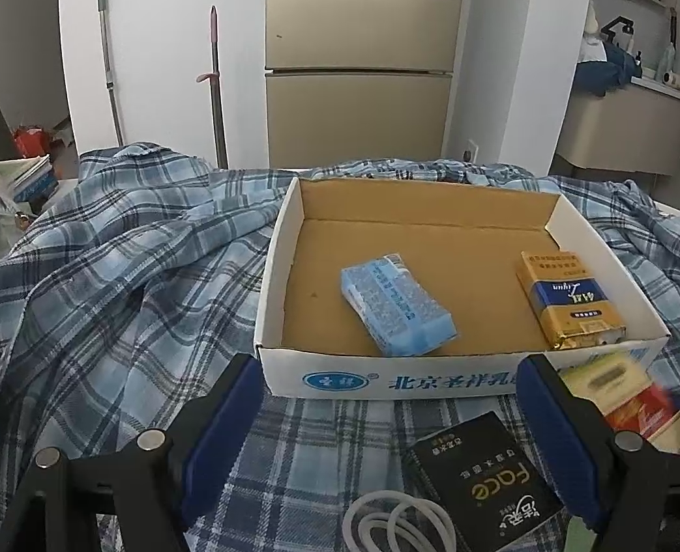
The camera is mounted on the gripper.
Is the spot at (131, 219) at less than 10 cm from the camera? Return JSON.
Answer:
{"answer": false}
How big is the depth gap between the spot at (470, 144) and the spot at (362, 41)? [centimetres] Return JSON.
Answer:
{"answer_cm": 56.3}
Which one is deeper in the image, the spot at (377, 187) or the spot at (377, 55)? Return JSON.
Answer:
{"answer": "spot at (377, 55)"}
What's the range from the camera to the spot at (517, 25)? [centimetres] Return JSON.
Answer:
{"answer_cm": 101.5}
